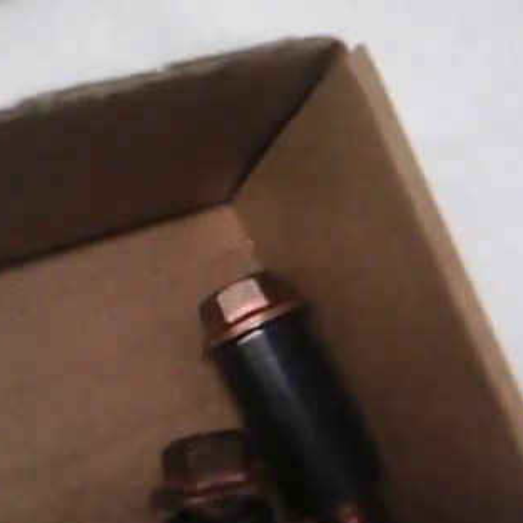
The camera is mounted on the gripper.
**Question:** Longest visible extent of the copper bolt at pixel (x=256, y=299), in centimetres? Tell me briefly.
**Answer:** 1.7 cm.

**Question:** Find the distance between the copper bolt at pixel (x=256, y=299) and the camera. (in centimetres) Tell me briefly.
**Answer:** Close to 14.1 cm.

